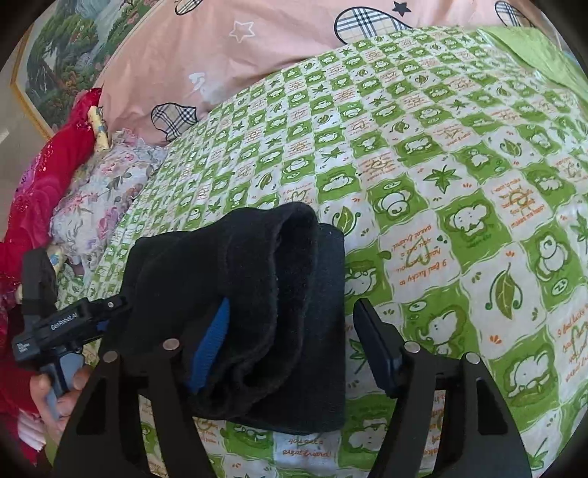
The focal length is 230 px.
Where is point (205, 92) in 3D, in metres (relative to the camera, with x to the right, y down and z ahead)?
(-0.210, -0.366, 0.433)

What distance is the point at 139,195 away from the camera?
0.48 meters

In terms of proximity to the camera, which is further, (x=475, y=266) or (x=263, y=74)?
(x=263, y=74)

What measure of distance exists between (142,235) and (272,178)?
294mm

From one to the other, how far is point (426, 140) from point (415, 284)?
0.14m

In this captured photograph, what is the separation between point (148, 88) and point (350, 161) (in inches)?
23.23

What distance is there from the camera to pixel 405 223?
13.3 cm

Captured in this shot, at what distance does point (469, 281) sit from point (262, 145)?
30.2cm

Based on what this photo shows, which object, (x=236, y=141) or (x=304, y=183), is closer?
(x=304, y=183)

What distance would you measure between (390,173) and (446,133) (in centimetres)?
7.4

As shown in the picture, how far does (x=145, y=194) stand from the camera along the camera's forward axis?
0.46 m

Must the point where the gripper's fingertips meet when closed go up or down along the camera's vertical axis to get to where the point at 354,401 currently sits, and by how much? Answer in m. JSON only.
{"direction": "down", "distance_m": 0.049}

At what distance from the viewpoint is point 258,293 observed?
107 mm

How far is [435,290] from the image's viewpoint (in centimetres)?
10.1

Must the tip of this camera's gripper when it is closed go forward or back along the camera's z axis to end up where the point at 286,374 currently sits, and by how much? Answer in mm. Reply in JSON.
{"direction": "back", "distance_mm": 36}

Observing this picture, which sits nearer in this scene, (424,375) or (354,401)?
(424,375)

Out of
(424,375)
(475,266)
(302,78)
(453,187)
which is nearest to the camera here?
(424,375)

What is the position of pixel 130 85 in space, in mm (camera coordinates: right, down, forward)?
(-447, -436, 390)

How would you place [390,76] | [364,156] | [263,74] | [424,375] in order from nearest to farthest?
[424,375], [364,156], [390,76], [263,74]

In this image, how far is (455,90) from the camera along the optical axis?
6.73 inches

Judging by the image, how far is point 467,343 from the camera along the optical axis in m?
0.07

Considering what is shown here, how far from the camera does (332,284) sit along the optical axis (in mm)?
126

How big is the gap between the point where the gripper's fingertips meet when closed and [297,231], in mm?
43

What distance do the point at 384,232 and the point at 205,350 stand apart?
4.87 inches

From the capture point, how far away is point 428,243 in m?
0.12

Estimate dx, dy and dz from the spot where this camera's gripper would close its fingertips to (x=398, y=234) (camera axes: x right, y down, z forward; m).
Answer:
(0.067, -0.042, 0.004)

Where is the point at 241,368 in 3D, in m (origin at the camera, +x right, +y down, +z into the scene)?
(-0.022, 0.056, 0.088)
